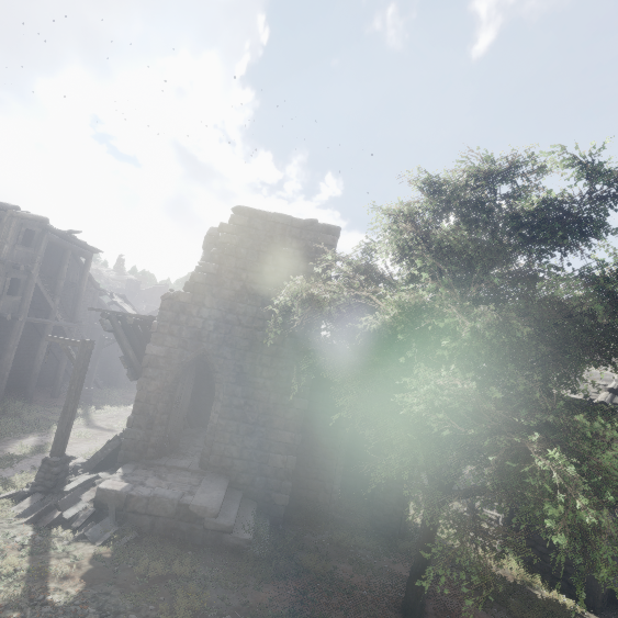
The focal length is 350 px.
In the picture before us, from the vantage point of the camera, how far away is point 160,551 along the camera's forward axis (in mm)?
9278

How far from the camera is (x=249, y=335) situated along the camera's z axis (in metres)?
13.0

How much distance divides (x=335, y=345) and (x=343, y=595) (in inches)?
250

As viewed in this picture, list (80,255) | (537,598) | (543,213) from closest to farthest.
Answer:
(543,213) → (537,598) → (80,255)

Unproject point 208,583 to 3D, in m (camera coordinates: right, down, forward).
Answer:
(-2.34, 6.36, 8.36)

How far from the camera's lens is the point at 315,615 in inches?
323

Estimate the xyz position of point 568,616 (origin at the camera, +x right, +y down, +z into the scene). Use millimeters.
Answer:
(7552, 8950, 10560)

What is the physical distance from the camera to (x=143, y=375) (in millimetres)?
12569

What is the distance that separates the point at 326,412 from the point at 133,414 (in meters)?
7.07

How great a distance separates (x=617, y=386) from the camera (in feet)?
42.1

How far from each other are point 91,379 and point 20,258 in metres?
8.91

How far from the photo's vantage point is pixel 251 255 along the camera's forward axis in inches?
523

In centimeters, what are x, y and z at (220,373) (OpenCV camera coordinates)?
(-320, 232, 1274)

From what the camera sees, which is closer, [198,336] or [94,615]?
[94,615]

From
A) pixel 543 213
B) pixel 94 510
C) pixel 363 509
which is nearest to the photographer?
pixel 543 213

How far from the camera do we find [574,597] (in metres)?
12.0

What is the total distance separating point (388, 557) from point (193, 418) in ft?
31.2

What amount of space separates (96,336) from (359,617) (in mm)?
32353

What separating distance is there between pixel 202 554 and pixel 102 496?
3.22 metres

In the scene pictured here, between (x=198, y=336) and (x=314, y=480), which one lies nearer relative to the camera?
(x=198, y=336)

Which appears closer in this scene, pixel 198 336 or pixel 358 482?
pixel 198 336

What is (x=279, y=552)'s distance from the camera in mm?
10652

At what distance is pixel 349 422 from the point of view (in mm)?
14161
